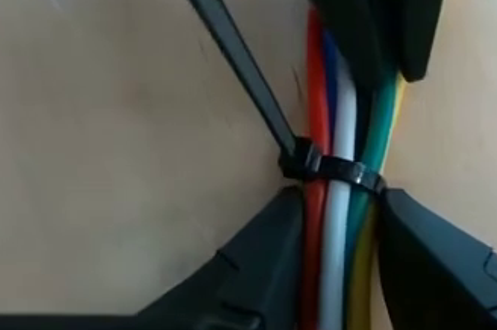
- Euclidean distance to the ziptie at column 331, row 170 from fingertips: 1.6 centimeters.
